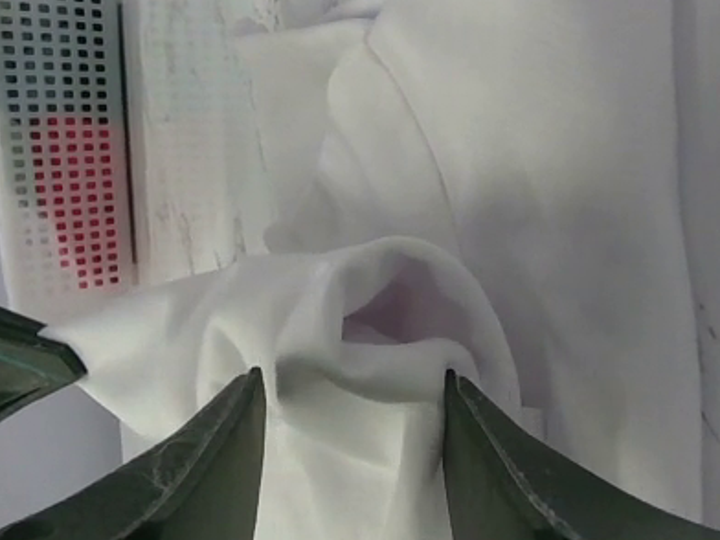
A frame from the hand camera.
1. Robot self-check: advance 20 centimeters in gripper direction; still short of the white cloth @ (487, 122)?
No
2. Left or right: where is the white cloth @ (487, 122) relative to the jaws?
right
